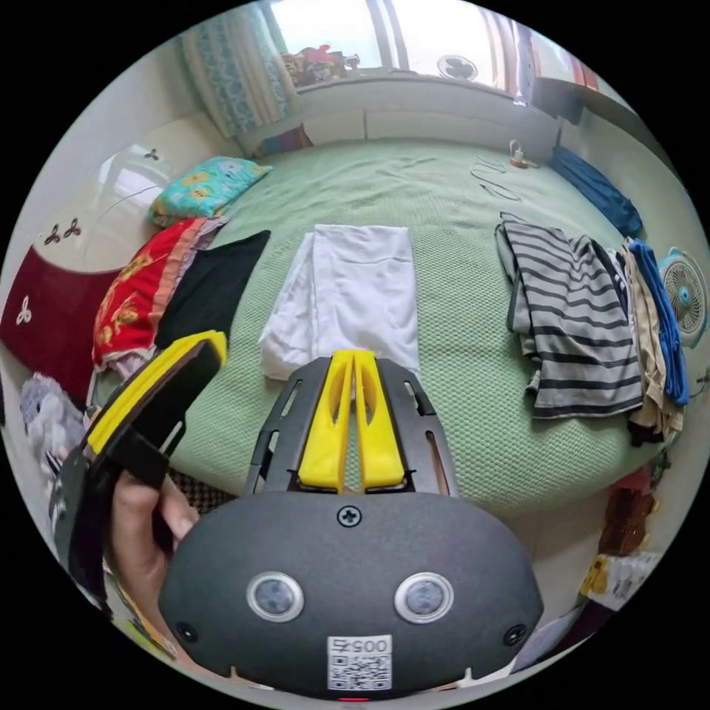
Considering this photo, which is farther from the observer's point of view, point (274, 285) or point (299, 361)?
point (274, 285)

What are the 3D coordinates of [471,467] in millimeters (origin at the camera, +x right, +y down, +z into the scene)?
(133, 127, 200)

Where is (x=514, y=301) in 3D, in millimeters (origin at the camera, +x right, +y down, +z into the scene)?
(221, -80, 236)

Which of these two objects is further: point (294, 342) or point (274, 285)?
point (274, 285)

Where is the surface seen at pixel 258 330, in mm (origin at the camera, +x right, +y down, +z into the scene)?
(-161, -44, 310)

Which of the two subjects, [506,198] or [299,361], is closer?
[299,361]

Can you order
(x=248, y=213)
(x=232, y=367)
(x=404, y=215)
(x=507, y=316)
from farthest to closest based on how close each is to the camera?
(x=248, y=213)
(x=404, y=215)
(x=232, y=367)
(x=507, y=316)

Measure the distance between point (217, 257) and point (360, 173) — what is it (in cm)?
51.7

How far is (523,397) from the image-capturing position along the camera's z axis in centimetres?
21.7

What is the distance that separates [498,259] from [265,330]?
41.0 centimetres

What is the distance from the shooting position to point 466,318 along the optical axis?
0.272 metres

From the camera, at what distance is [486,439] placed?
0.681ft

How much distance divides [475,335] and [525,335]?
2.80 inches

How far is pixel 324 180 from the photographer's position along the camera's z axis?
529 millimetres

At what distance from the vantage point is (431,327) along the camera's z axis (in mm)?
277

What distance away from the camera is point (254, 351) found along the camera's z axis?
0.987 ft

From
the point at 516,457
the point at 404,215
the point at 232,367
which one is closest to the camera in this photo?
the point at 516,457

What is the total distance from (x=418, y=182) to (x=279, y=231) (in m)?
0.420

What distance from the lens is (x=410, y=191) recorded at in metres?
0.428

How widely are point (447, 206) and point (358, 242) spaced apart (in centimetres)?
26.3

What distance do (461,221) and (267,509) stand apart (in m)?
0.511

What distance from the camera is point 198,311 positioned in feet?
1.135

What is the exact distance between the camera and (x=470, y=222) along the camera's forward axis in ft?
1.130
